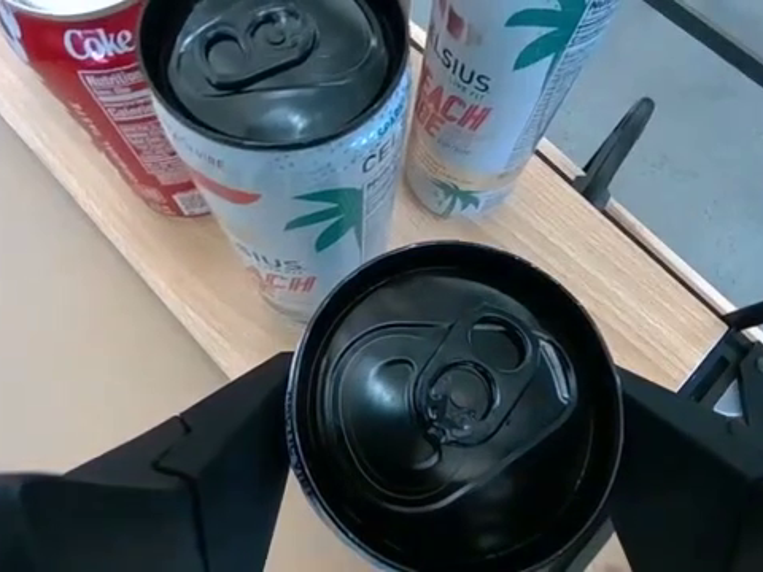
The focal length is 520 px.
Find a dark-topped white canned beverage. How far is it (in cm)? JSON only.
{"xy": [507, 48], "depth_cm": 15.4}
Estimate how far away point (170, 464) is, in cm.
6.1
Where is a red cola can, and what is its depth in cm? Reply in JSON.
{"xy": [70, 37], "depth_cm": 14.8}
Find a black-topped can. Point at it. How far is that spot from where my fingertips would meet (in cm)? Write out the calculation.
Where the fingertips would meet: pixel (442, 375), depth ≈ 10.9 cm
Black-topped can: pixel (455, 407), depth ≈ 8.6 cm
Forward = object depth - fingertip depth = 8.6 - 10.9 = -2.3 cm
Right of the fingertips ≈ 0.0 cm
Down from the fingertips ≈ 0.1 cm
Straight-line distance = √(forward² + right² + down²) = √((-2.3)² + 0.0² + 0.1²) = 2.3 cm
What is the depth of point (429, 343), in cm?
9.1
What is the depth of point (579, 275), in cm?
25.6
